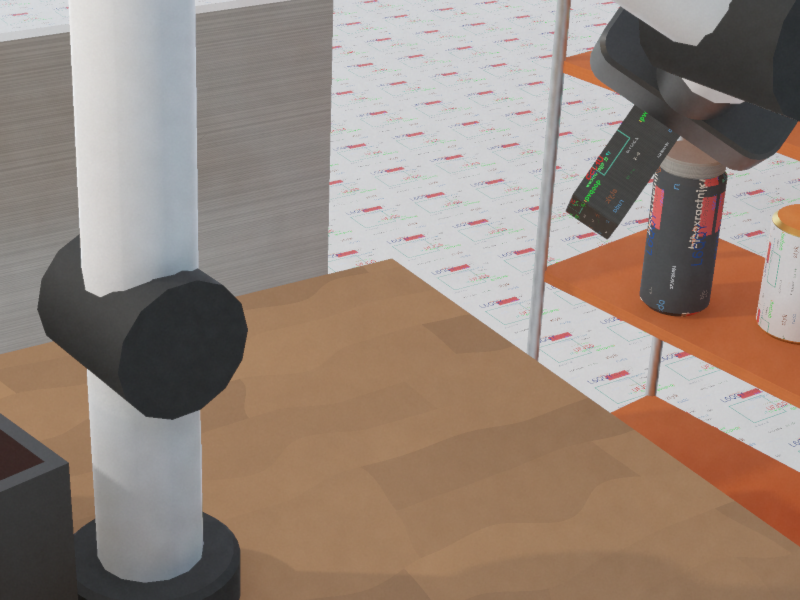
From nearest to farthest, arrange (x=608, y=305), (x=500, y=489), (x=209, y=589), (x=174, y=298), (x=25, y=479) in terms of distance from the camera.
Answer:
(x=25, y=479) < (x=174, y=298) < (x=209, y=589) < (x=500, y=489) < (x=608, y=305)

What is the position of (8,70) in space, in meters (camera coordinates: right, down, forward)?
(-0.311, -0.182, 1.257)

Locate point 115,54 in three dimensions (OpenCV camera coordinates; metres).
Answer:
(-0.138, -0.119, 0.768)

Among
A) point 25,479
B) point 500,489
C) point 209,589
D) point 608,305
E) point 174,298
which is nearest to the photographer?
point 25,479

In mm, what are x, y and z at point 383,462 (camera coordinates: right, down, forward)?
(-11, 113, 1097)

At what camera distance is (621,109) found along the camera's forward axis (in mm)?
3847

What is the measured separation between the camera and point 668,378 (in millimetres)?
2680

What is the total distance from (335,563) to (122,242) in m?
0.283

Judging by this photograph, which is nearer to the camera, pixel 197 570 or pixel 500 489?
pixel 197 570

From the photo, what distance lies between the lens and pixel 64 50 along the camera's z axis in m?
1.277

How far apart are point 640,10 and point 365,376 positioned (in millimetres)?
488

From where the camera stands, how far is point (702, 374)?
106.16 inches

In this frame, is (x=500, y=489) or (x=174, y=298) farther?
(x=500, y=489)

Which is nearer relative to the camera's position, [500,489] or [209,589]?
[209,589]

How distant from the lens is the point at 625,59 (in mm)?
955

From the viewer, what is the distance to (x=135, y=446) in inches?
34.23

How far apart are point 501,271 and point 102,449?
7.137ft

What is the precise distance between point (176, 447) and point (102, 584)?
9.8cm

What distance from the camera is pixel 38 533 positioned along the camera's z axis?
77.6 centimetres

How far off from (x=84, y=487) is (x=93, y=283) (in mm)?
263

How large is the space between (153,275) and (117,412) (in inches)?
3.41

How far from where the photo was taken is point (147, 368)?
0.827 metres

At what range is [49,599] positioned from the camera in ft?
2.617
